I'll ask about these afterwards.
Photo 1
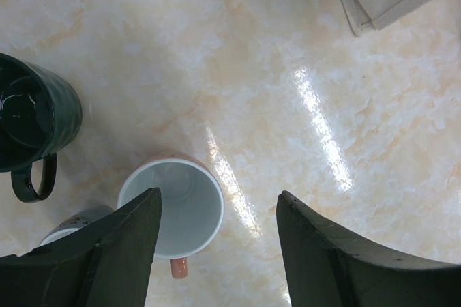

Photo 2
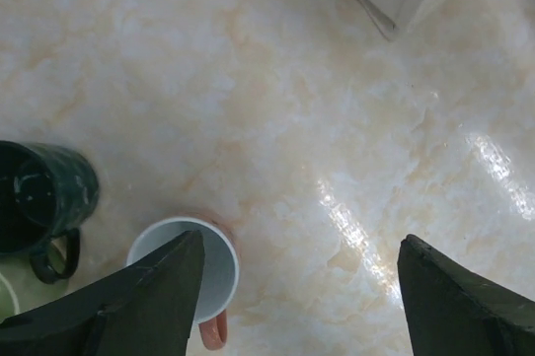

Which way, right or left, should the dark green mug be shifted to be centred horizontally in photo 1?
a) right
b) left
a
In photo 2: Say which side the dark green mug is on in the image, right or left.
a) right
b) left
b
